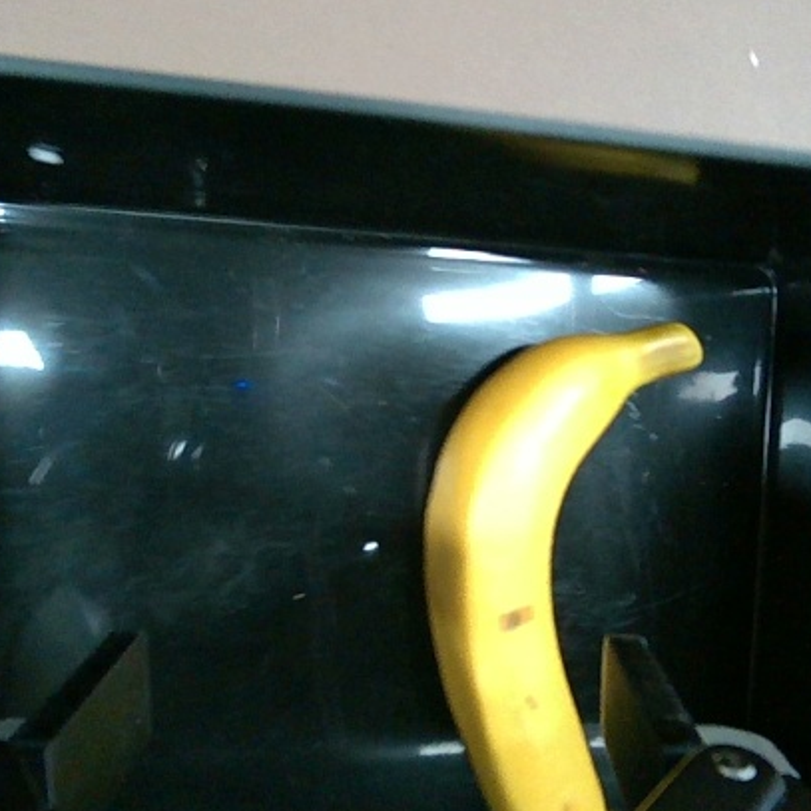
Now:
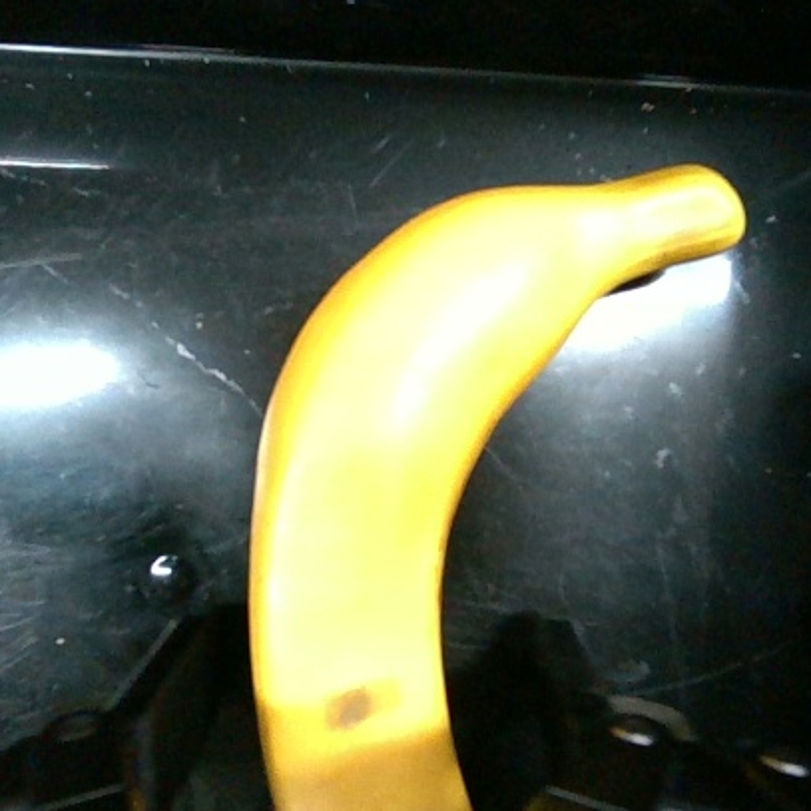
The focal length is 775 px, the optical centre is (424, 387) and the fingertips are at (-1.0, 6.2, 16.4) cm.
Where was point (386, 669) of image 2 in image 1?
[527, 602]
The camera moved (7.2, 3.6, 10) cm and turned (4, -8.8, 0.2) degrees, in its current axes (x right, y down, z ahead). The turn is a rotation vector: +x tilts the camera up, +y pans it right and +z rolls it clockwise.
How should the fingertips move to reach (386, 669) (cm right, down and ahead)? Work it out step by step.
Same point in image 1: (527, 602)
Lens distortion: small
With the camera's turn undone = (527, 602) rotated by (-4, 8.8, -0.2) degrees = (656, 669)
Disparity in x = 656 - 386 = 270 px
Pixels from centre = 656 - 424 = 232 px
Depth = (focal length * move right - pixels from centre * move ahead) / disparity = (775 * 7.2 - 232 * 10) / 270 = (5580 - 2320) / 270 = 3260 / 270 = 12.1 cm
Right of the camera = (x - centre x) * depth / focal length = (386 - 424) * 12.1 / 775 = -0.6 cm
Down from the camera = (y - centre y) * depth / focal length = (669 - 387) * 12.1 / 775 = 4.4 cm
Offset = (right, down, depth) - fingertips = (-0.6, 4.4, 12.1) - (-1.0, 6.2, 16.4) = (0.4, -1.8, -4.3) cm
Between the fingers? no
